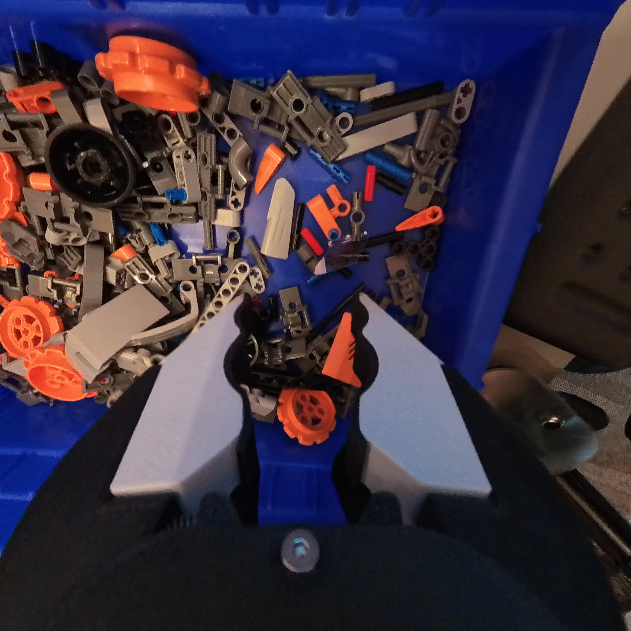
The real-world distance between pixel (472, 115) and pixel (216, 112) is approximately 4.4 in.
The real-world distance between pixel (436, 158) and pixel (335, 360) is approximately 4.4 in.
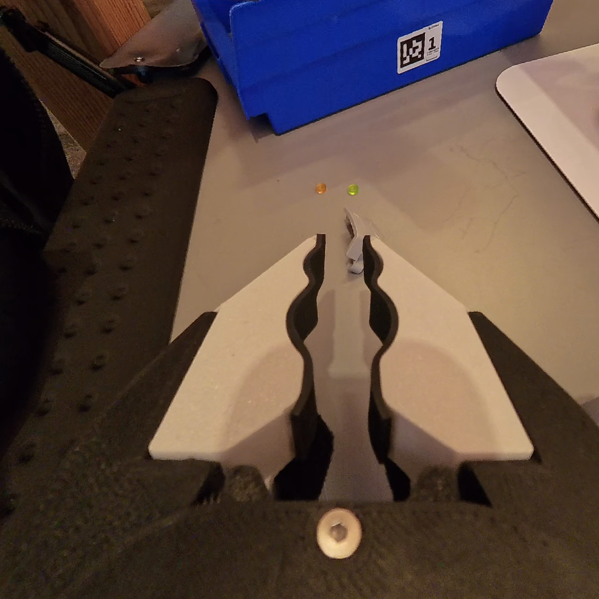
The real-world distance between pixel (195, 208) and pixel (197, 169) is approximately 1.5 in.
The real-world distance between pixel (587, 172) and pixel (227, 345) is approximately 10.4 in.
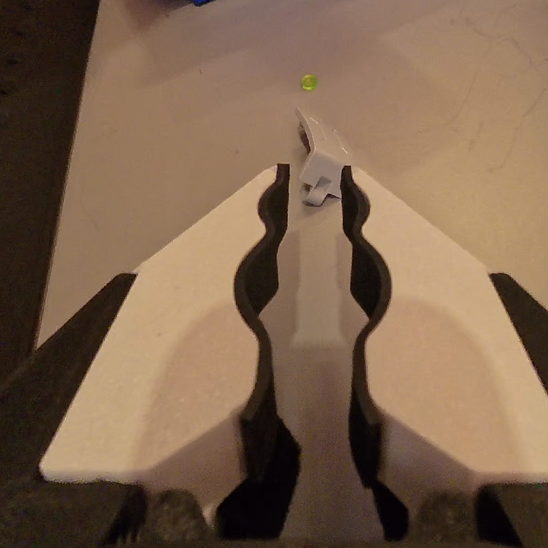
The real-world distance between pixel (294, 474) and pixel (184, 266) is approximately 4.4 in.
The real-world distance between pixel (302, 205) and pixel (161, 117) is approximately 3.7 in.
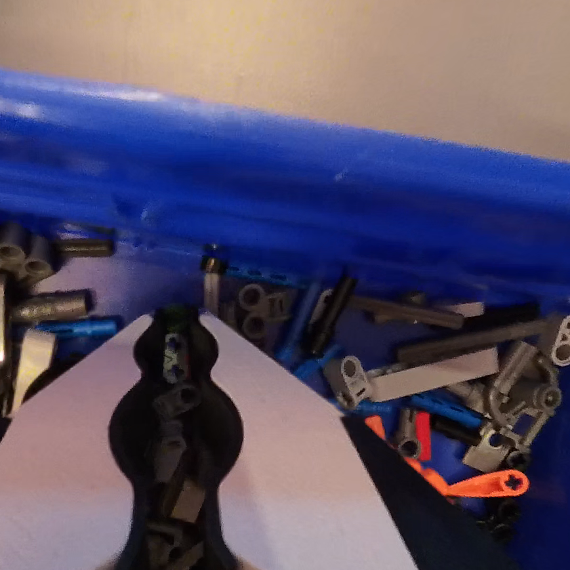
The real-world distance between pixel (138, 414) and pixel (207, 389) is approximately 0.6 in.
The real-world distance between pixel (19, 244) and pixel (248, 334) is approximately 2.6 in.
